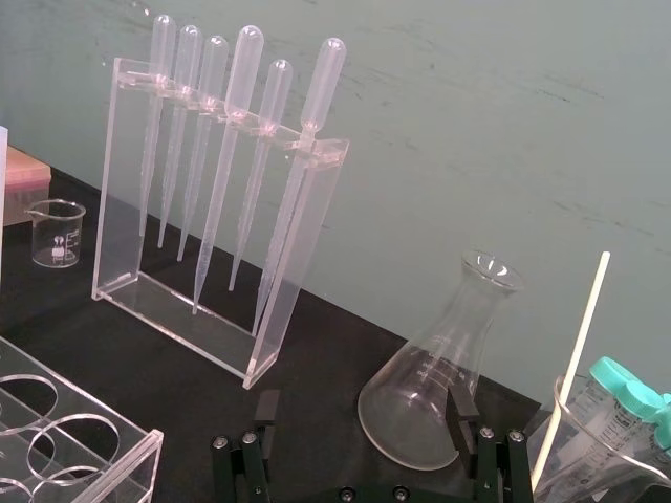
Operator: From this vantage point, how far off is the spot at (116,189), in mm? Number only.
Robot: 302
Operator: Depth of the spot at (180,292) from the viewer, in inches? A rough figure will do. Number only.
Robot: 15
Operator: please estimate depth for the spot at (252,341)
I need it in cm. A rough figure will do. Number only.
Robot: 35
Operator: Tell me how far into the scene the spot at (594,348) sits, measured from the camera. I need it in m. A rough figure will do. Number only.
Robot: 0.61
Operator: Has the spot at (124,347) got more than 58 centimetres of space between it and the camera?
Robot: no
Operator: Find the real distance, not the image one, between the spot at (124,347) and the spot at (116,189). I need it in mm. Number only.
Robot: 117
